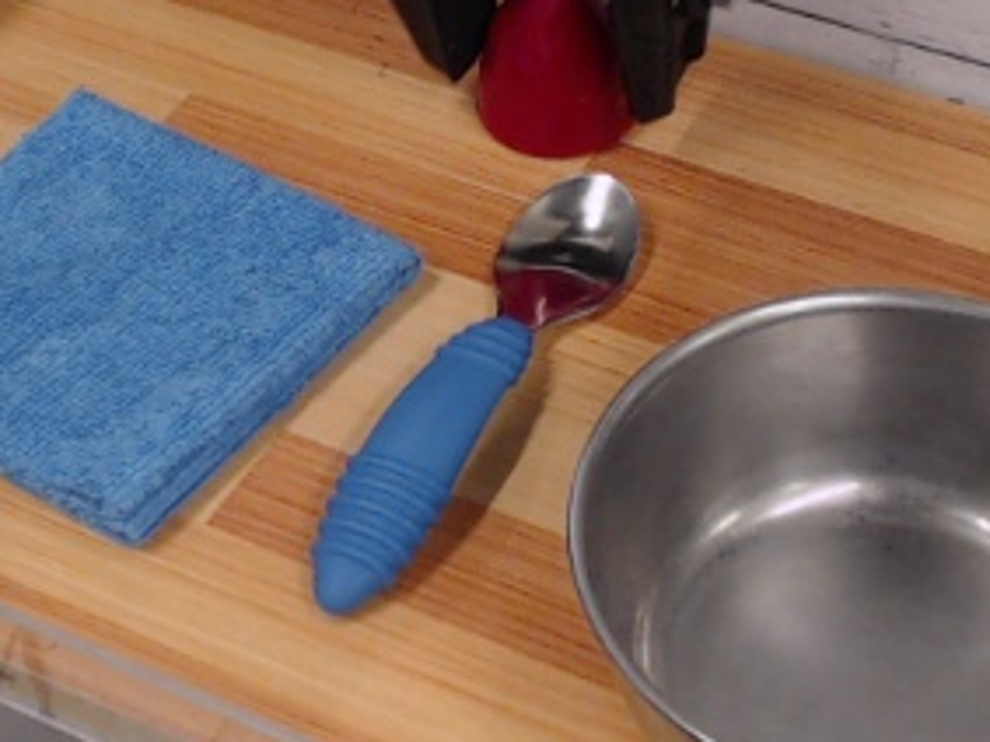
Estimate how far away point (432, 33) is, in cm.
52.4
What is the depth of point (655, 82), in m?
0.50
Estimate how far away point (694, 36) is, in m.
0.52
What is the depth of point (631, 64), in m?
0.50
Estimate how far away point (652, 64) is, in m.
0.50
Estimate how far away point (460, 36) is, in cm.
53.5
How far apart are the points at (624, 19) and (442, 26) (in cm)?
5.8
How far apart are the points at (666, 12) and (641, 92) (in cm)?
3.2
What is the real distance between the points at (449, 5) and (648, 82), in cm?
5.8
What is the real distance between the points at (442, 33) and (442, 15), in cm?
0.5
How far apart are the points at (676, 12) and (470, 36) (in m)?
0.08
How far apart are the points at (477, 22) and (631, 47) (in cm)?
6.3
